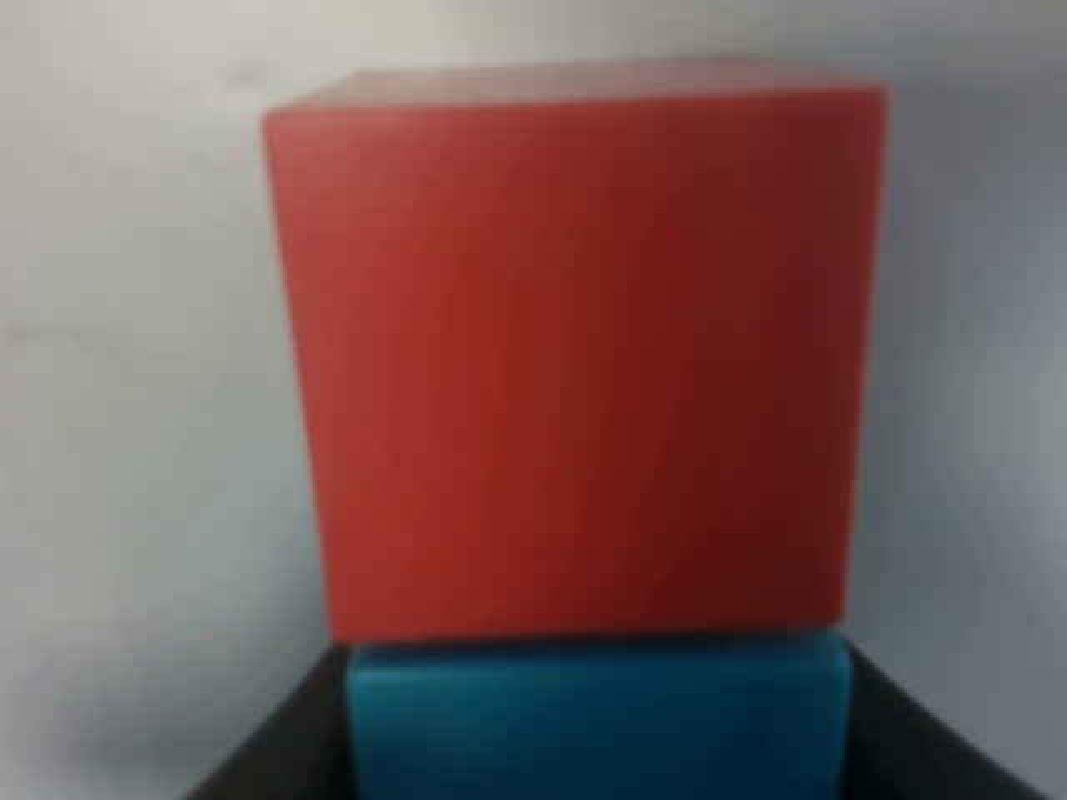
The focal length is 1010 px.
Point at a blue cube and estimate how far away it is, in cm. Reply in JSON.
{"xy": [654, 720], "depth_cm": 10.5}
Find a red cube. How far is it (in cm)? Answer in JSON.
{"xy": [579, 284], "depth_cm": 8.7}
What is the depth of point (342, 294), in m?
0.087
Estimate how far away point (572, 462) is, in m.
0.093
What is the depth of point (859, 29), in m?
0.125
